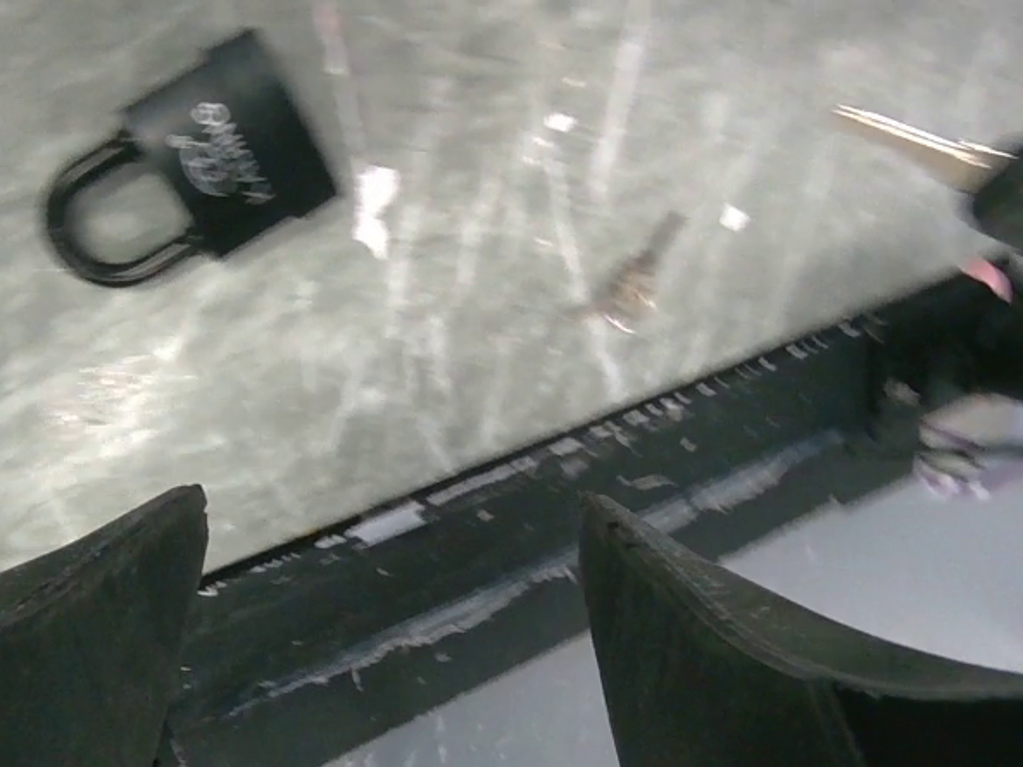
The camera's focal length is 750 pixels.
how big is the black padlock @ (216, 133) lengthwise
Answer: Around 3.4 inches.
